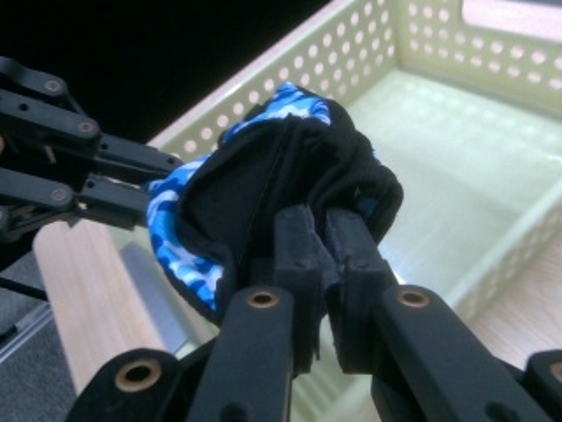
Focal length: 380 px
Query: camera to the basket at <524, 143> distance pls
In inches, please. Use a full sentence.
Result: The distance from the camera to the basket at <524, 143> is 10.3 inches.
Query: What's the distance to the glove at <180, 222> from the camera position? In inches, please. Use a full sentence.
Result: From the lens, the glove at <180, 222> is about 4.4 inches away.
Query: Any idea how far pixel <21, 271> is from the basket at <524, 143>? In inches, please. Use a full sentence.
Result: The estimated distance from the basket at <524, 143> to pixel <21, 271> is 61.5 inches.
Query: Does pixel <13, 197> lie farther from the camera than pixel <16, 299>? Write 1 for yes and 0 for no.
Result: 0
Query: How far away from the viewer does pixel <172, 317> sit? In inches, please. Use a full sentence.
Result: The estimated depth of pixel <172, 317> from the camera is 7.0 inches.
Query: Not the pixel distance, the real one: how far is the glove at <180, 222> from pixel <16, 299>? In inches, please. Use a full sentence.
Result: The real-world distance between the glove at <180, 222> and pixel <16, 299> is approximately 61.3 inches.
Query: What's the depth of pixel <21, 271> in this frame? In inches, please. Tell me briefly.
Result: Measured from the camera, pixel <21, 271> is 53.0 inches away.
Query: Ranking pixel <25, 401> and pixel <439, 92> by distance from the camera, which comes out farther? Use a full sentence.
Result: Of pixel <25, 401> and pixel <439, 92>, the camera is farther from pixel <25, 401>.
